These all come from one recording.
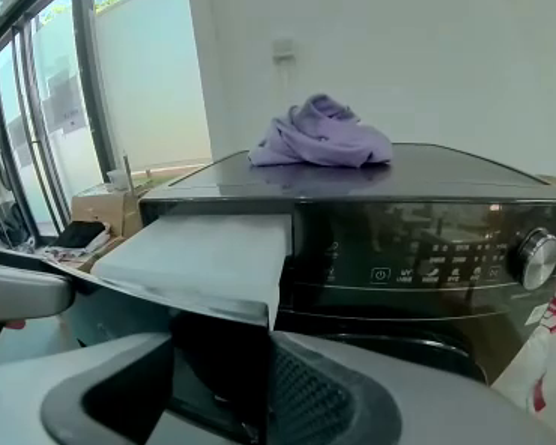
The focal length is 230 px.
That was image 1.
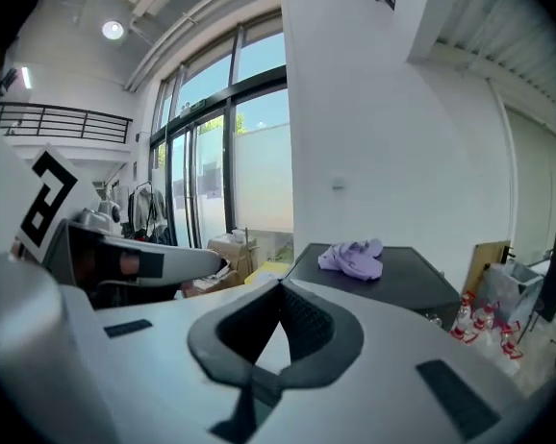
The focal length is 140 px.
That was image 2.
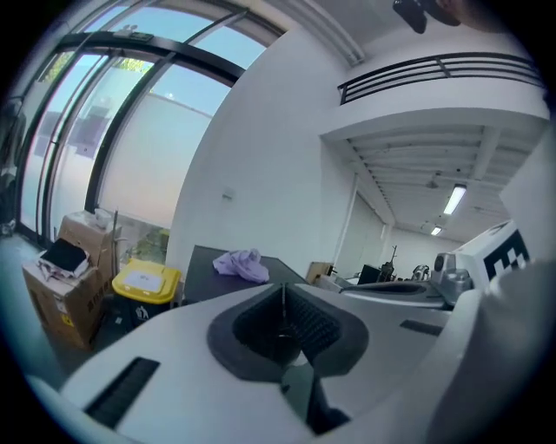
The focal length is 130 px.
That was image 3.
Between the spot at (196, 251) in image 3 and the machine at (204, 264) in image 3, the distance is 14.4 cm.
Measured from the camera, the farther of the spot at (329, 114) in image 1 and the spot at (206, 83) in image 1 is the spot at (206, 83) in image 1.
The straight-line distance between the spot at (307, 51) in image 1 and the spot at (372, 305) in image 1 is 98.4 cm.
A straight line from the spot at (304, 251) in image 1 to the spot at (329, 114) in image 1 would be 26.2 cm long.
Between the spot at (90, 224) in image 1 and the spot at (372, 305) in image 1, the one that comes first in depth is the spot at (372, 305) in image 1.
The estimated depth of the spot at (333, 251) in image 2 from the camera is 55.0 cm.
